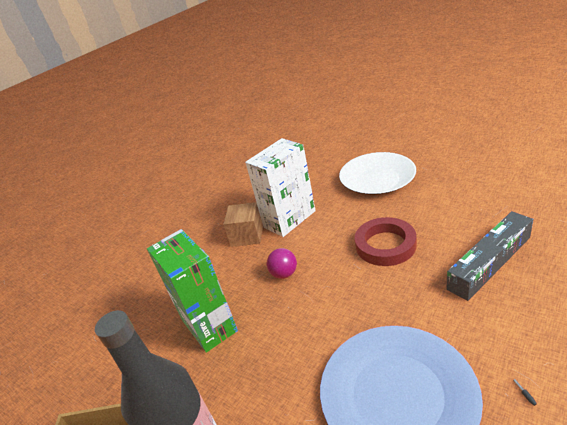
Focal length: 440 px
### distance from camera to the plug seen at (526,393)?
57.4 centimeters

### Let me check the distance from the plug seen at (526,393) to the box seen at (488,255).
22.4 centimeters

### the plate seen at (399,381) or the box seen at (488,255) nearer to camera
the plate

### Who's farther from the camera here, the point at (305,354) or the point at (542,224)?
the point at (542,224)

